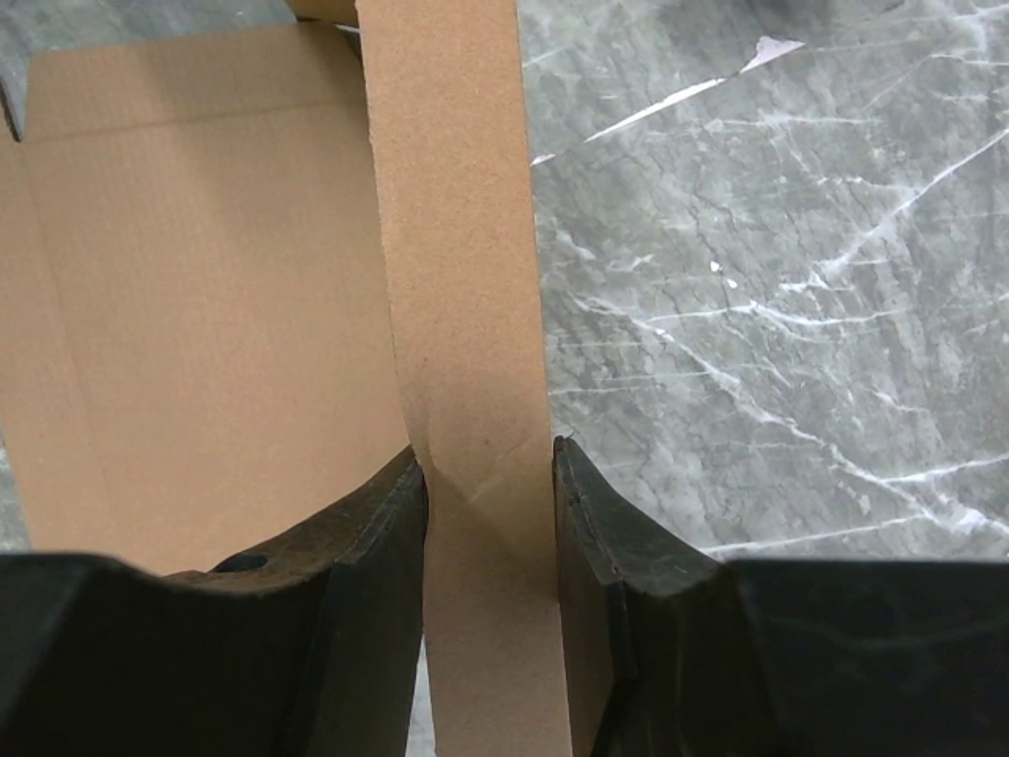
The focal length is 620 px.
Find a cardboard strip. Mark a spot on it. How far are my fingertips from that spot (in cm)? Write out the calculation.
Where the fingertips would meet: pixel (493, 452), depth ≈ 14.9 cm
Cardboard strip: pixel (443, 70), depth ≈ 11.4 cm
Forward = object depth − fingertip depth = 11.4 − 14.9 = -3.5 cm
Right of the fingertips ≈ -0.8 cm
Down from the fingertips ≈ -7.5 cm
Distance = √(forward² + right² + down²) = √((-3.5)² + (-0.8)² + (-7.5)²) = 8.3 cm
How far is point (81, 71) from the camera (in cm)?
21.9
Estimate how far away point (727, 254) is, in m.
0.262
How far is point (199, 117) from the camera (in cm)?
22.5
